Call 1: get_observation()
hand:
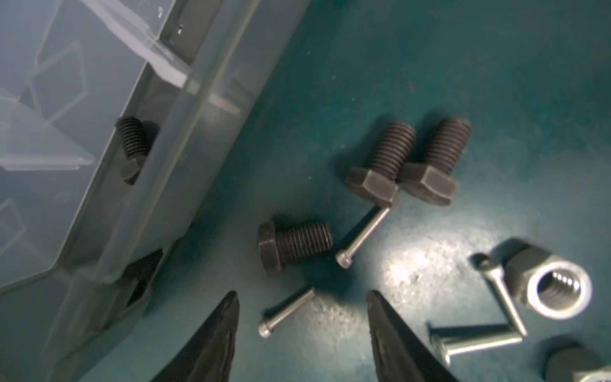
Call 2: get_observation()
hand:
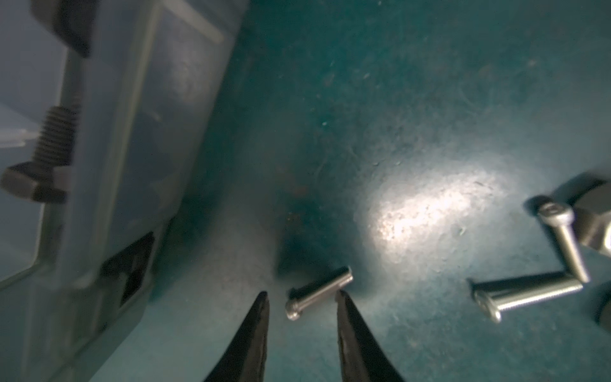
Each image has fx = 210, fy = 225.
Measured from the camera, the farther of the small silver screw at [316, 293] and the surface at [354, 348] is the small silver screw at [316, 293].
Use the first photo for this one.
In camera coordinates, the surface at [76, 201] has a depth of 12 cm.
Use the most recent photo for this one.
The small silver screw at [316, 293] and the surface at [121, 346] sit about 13 cm from each other.
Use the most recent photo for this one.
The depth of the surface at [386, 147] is 8 cm.
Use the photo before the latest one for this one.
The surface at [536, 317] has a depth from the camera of 10 cm.
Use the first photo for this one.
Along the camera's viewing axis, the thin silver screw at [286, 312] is 11 cm out.
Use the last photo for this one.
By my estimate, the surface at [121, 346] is 13 cm from the camera.
